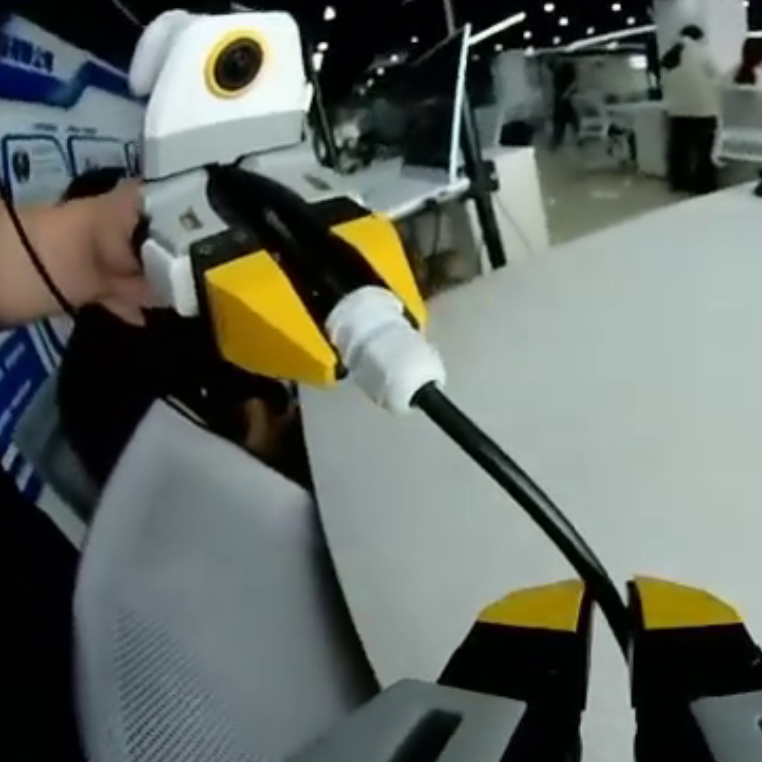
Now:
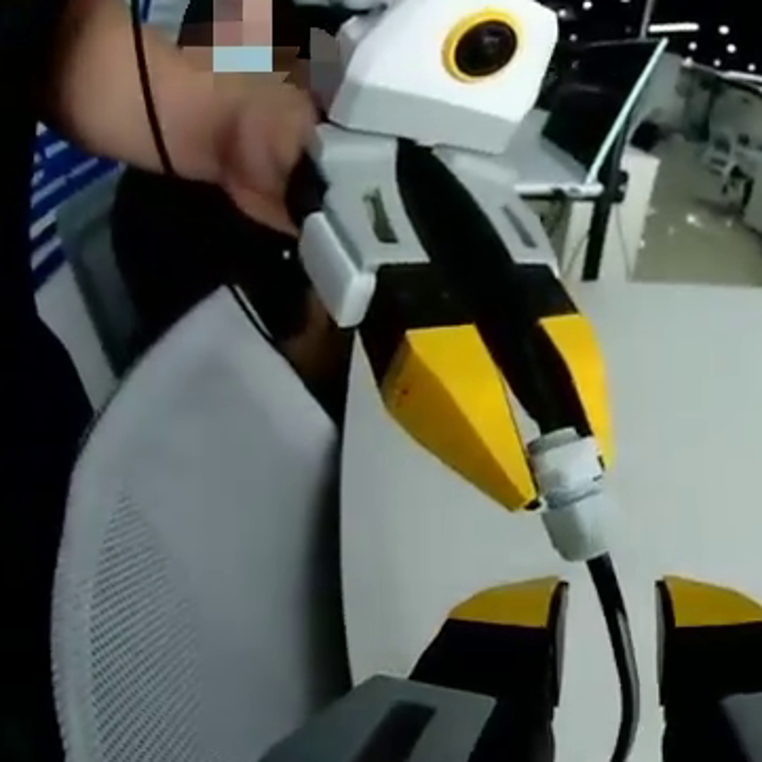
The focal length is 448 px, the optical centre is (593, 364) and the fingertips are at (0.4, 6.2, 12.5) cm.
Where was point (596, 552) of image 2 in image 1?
[409, 386]
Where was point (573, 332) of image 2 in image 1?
[366, 230]
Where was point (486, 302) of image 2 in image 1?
[278, 235]
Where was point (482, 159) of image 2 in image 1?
[279, 153]
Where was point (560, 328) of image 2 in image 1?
[352, 229]
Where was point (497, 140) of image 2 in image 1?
[285, 133]
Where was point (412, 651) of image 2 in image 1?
[437, 659]
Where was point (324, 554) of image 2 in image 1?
[334, 610]
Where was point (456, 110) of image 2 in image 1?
[237, 123]
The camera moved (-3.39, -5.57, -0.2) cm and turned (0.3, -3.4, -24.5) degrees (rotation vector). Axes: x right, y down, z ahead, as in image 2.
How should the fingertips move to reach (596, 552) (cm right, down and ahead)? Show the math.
In image 1: (409, 386)
Lens distortion: small
With the camera's turn undone = (409, 386) rotated by (-0.3, 3.4, 24.5) degrees = (445, 317)
Disparity in y = 317 - 552 = -235 px
Pixels from centre = 317 - 364 = -47 px
Depth = (focal length × move down - pixels from centre × move ahead) / disparity = (448 × (-5.57) - (-47) × (-0.2)) / (-235) = (-2495.36 - 9.4) / (-235) = -2504.76 / (-235) = 10.7 cm
Right of the camera ≈ 0.1 cm
Down from the camera ≈ 4.8 cm
From the fingertips = (right, down, depth) - fingertips = (0.1, 4.8, 10.7) - (0.4, 6.2, 12.5) = (-0.3, -1.4, -1.8) cm
Is that point where the fingertips would close? maybe
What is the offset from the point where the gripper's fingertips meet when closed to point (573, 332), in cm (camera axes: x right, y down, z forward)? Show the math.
In image 1: (366, 230)
Lens distortion: too large to triangulate
Depth ≈ 13.8 cm
Right of the camera = (x - centre x) × depth / focal length = (573 - 593) × 13.8 / 448 = -0.6 cm
Down from the camera = (y - centre y) × depth / focal length = (332 - 364) × 13.8 / 448 = -1.0 cm
From the fingertips = (right, down, depth) - fingertips = (-0.6, -1.0, 13.8) - (0.4, 6.2, 12.5) = (-1.0, -7.2, 1.3) cm
Is that point where the fingertips would close? no
